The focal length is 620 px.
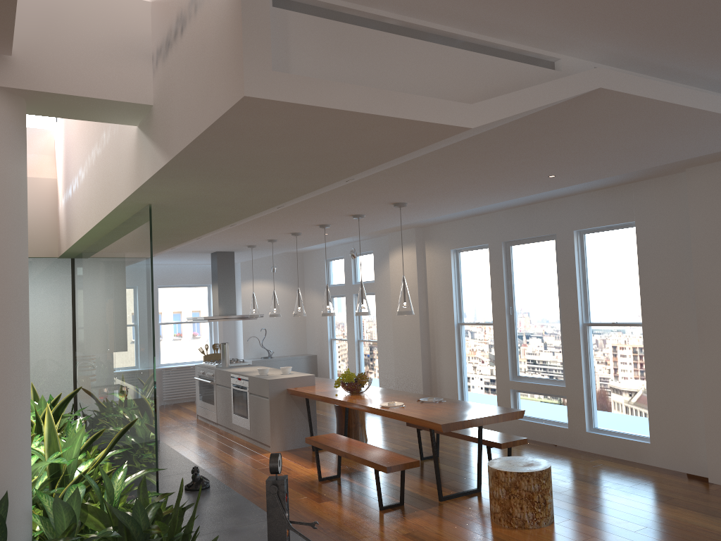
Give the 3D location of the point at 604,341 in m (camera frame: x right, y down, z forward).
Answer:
(2.52, 0.74, 6.45)

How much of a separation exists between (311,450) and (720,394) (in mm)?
4197

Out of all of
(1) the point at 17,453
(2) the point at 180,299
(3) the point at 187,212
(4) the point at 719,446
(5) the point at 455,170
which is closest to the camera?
(1) the point at 17,453

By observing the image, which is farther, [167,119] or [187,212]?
[187,212]

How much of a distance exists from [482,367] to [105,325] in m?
4.84

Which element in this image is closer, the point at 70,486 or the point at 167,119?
the point at 167,119

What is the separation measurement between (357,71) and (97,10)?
1.31 m

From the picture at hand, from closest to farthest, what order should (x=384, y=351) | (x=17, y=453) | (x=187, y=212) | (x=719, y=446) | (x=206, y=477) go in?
(x=17, y=453) → (x=187, y=212) → (x=206, y=477) → (x=719, y=446) → (x=384, y=351)

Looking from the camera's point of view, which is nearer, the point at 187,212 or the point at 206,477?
the point at 187,212

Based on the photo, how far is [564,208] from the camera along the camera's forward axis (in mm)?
6781

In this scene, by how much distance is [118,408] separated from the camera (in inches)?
174

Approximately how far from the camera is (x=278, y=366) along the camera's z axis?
1144 centimetres

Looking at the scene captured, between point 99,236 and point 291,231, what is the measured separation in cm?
265

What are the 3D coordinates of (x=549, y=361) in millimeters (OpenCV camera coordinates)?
(2144, 1026, 7081)

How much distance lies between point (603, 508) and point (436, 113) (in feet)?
12.7

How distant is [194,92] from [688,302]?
4.95 meters

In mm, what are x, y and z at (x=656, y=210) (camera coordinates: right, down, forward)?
(2776, -558, 5855)

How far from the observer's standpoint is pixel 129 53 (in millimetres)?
2765

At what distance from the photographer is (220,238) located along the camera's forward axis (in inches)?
300

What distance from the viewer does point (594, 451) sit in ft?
21.2

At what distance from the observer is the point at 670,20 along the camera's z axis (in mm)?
2467

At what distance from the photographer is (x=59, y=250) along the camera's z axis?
6338mm

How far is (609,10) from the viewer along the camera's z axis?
2.36m
